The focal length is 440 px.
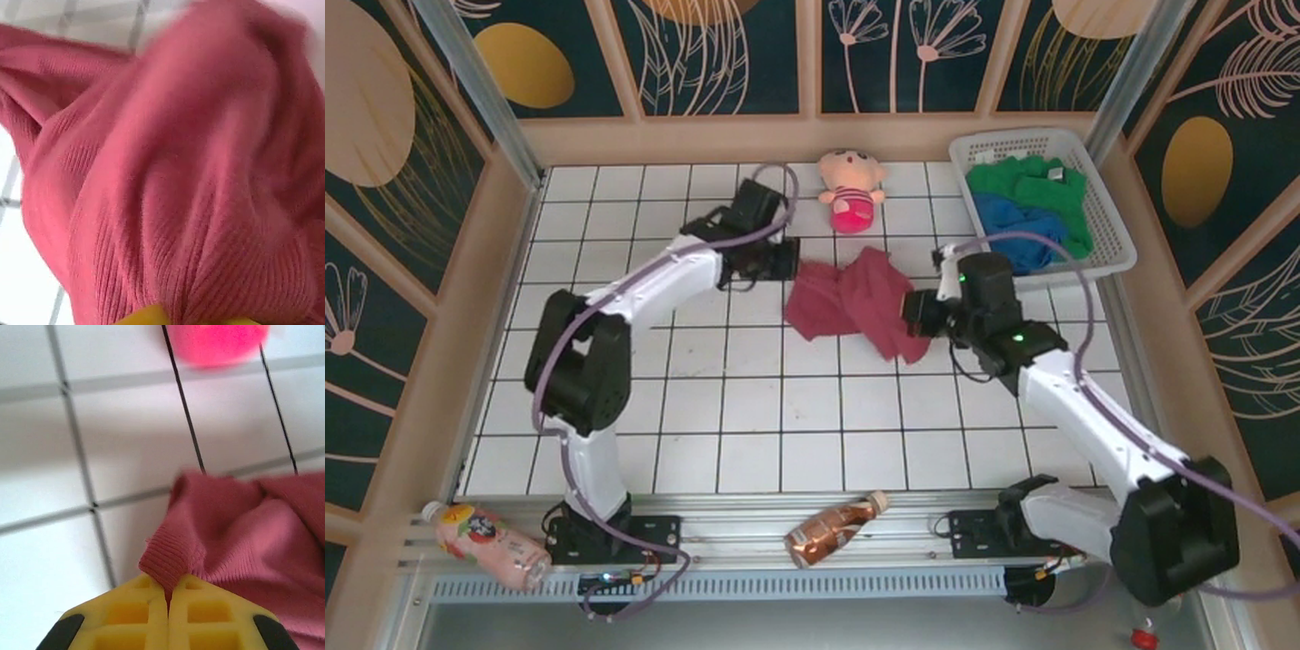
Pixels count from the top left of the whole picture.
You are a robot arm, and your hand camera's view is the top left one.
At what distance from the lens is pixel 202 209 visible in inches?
3.76

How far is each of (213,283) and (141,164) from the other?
0.038m

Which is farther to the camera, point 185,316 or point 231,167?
point 231,167

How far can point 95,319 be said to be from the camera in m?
0.103

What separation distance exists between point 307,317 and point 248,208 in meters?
0.028

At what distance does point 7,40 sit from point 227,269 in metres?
0.217

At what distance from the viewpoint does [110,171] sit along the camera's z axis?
112mm

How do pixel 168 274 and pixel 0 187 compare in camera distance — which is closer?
pixel 168 274

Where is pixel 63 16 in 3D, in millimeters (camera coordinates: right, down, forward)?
(-103, -154, 465)

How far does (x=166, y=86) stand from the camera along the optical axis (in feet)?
0.413

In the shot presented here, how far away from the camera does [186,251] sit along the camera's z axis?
0.088 metres

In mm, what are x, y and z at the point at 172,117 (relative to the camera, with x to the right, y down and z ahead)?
(3, -12, 118)

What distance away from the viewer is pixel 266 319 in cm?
8.5

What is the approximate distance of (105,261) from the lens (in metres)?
0.101

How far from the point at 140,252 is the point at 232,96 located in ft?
0.184

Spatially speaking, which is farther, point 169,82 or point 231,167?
point 169,82

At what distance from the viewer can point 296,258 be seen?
95 mm
